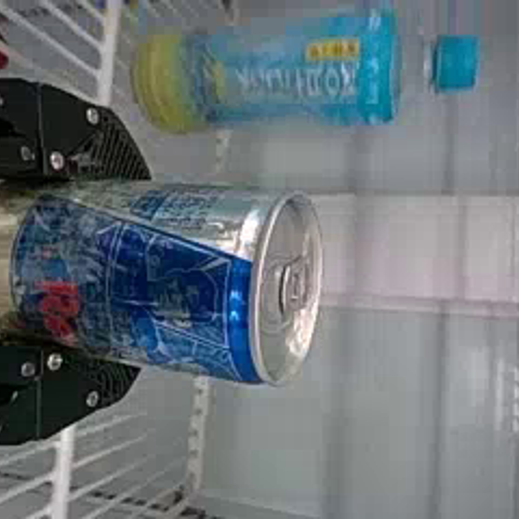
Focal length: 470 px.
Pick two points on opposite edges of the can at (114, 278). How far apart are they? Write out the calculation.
Actual size ≈ 5.0 cm
Opposite edges: (108, 357), (122, 183)
Apparent size = √((122 − 108)² + (357 − 183)²) = 175 px
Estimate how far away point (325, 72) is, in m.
0.259
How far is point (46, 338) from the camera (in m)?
0.135
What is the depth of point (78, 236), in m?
0.126
